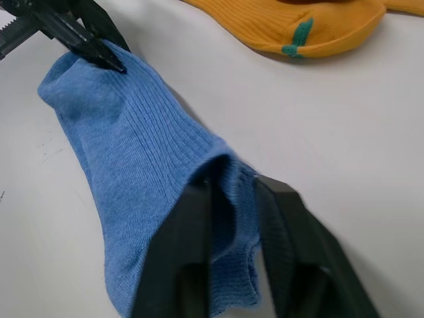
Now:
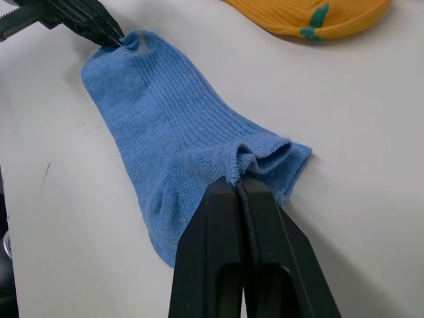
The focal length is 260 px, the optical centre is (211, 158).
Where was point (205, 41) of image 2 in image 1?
[179, 54]
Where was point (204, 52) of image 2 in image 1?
[177, 67]
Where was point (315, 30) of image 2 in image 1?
[297, 49]
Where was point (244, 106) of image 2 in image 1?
[219, 133]
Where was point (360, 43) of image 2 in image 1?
[346, 63]
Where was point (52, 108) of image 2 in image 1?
[10, 126]
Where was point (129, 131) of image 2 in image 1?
[92, 158]
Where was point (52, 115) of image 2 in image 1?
[9, 134]
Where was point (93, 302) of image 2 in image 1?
out of view
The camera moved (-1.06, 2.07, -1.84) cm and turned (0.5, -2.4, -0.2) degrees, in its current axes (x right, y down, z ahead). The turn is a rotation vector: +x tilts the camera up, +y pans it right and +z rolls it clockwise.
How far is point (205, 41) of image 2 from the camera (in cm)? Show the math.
Match in image 1: (179, 54)
Lens distortion: small
With the camera's turn undone = (179, 54) rotated by (-0.5, 2.4, 0.2) degrees = (190, 57)
Parallax in y = 57 - 41 = 16 px
Pixels from centre = 57 - 158 = -101 px
Depth = (focal length × move down - pixels from centre × move ahead) / parallax = (260 × 2.07 - (-101) × (-1.84)) / 16 = (538.2 - 185.84) / 16 = 352.36 / 16 = 22.0 cm
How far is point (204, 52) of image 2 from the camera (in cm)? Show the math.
Match in image 1: (177, 67)
Lens distortion: small
With the camera's turn undone = (177, 67) rotated by (-0.5, 2.4, 0.2) degrees = (188, 70)
Parallax in y = 70 - 52 = 18 px
Pixels from centre = 70 - 158 = -88 px
Depth = (focal length × move down - pixels from centre × move ahead) / parallax = (260 × 2.07 - (-88) × (-1.84)) / 18 = (538.2 - 161.92) / 18 = 376.28 / 18 = 20.9 cm
